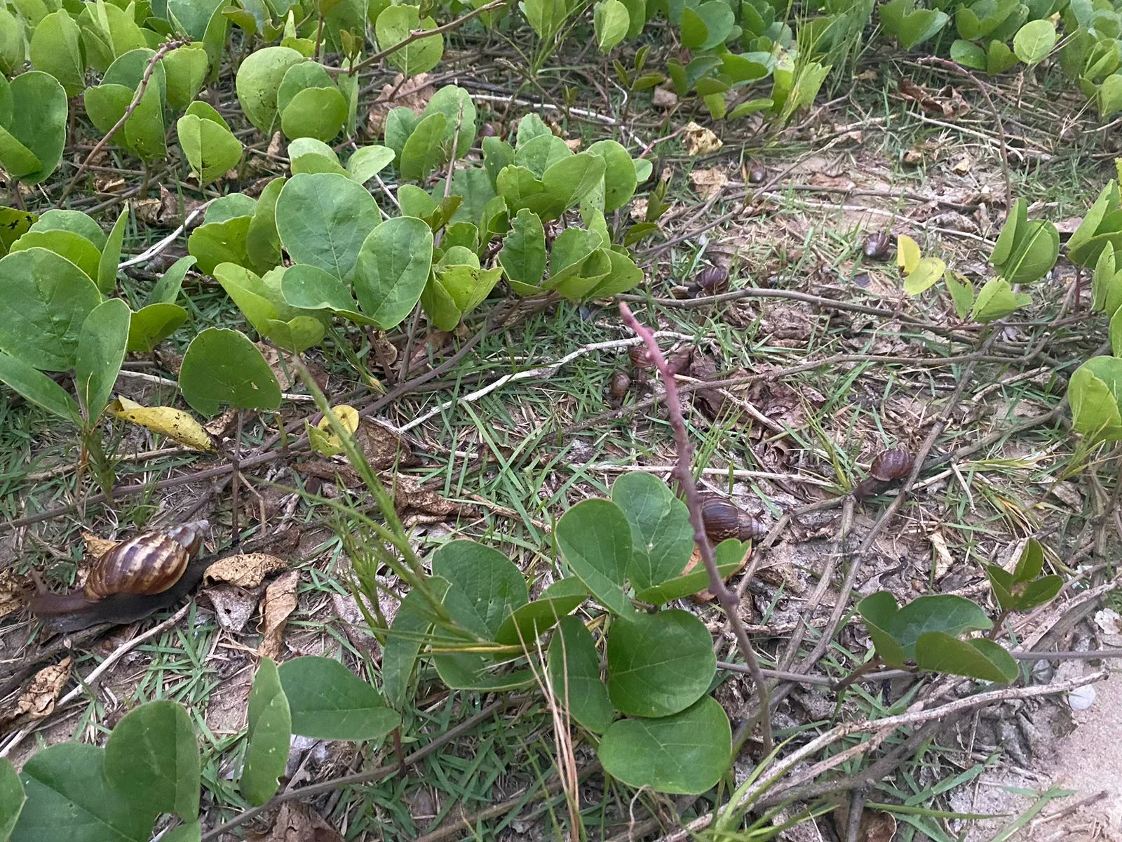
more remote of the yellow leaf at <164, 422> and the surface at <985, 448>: The surface at <985, 448>.
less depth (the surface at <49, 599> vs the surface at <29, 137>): The surface at <49, 599>.
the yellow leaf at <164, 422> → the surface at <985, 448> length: 25 inches.
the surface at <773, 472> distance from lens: 29 inches.
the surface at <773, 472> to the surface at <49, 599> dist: 21 inches.
